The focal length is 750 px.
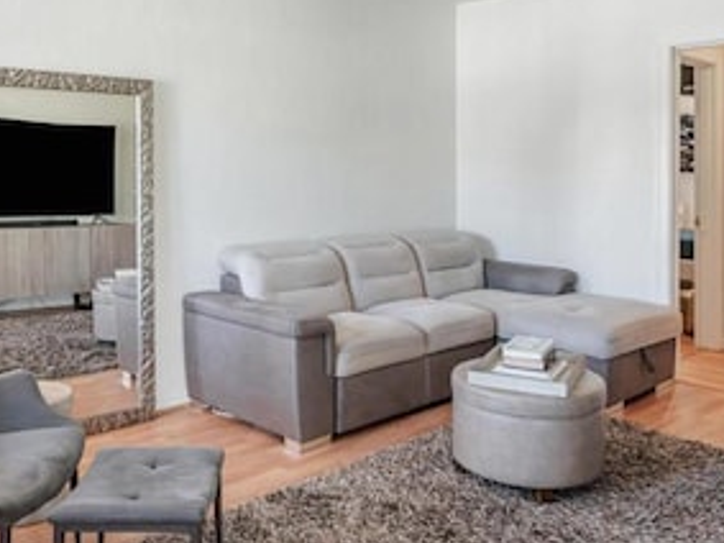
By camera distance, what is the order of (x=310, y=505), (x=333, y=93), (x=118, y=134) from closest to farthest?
(x=310, y=505)
(x=118, y=134)
(x=333, y=93)

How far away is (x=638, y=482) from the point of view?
3.23 metres

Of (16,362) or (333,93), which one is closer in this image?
(16,362)

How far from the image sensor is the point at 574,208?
5.00 m

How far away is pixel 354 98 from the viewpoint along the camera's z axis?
4.77 meters

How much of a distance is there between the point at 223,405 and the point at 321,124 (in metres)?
1.80

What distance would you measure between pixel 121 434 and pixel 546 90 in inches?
133

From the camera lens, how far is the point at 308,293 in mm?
4063

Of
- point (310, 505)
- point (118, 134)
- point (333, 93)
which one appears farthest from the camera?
point (333, 93)

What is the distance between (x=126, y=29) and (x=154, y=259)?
1.17 m

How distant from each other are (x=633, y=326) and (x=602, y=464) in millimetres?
1098

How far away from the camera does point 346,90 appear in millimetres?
4721

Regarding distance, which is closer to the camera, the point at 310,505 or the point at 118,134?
the point at 310,505

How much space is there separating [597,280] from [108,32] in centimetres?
331

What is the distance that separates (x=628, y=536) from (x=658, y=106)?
2705 mm

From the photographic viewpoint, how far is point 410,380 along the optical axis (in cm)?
389

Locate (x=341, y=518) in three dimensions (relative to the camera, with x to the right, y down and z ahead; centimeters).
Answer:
(-9, 86, 285)

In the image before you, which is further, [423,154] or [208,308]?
[423,154]

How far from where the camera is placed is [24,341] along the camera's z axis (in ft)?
11.0

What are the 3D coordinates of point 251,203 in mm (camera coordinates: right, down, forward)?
(-639, -398, 4253)

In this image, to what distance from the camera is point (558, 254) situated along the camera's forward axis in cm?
512

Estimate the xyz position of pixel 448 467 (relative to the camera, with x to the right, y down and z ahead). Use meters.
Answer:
(0.34, 0.79, 3.31)

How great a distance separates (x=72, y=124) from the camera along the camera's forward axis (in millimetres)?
3445
